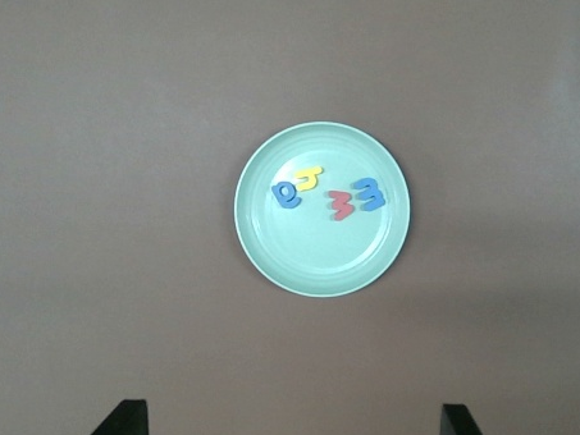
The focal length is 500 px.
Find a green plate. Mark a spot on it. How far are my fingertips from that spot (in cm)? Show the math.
Where the fingertips would meet: at (295, 428), depth ~ 16.4 cm
Green plate: at (320, 197), depth ~ 57.9 cm
Ahead = object depth - fingertip depth = 57.9 - 16.4 = 41.5 cm
Right of the fingertips ~ 0.3 cm
Down from the fingertips ~ -11.3 cm
Distance = sqrt(ahead**2 + right**2 + down**2) = sqrt(41.5**2 + 0.3**2 + (-11.3)**2) = 43.0 cm
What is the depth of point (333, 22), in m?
0.56
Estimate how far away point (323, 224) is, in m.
0.58
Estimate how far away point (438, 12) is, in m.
0.56
